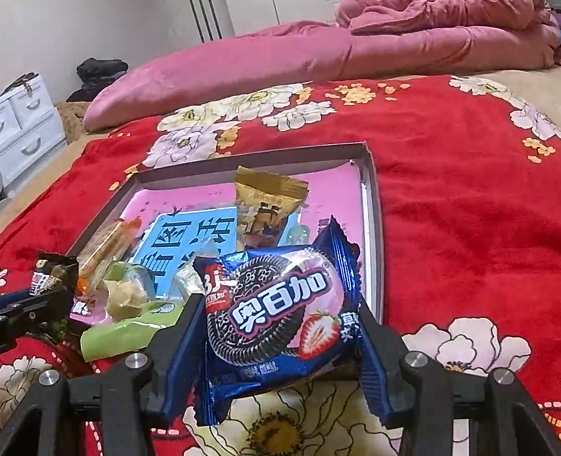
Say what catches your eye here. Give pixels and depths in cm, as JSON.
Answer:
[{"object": "blue cookie packet", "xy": [281, 315], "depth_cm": 9.9}]

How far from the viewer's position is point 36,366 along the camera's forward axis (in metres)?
0.20

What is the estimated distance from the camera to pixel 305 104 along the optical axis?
470mm

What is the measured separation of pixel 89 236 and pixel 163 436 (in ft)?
0.81

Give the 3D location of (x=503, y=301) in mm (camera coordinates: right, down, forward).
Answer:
(151, 51, 166)

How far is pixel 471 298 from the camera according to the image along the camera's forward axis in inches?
6.98

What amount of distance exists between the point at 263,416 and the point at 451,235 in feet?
0.62

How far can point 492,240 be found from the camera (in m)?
0.21

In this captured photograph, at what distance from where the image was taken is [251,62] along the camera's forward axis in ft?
2.08

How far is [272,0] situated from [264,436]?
9.111 feet

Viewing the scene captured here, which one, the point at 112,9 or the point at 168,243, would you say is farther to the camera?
the point at 112,9

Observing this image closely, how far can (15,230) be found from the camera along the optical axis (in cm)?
40.8

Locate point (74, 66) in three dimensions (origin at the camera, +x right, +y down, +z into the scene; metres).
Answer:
(-1.583, -1.228, 1.751)

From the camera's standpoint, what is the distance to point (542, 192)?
21.1 centimetres

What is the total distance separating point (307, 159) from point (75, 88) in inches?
93.67

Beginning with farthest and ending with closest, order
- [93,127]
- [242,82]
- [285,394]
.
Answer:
[93,127] → [242,82] → [285,394]

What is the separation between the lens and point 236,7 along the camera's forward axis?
2.14m

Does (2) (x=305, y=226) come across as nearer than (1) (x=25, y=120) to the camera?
Yes
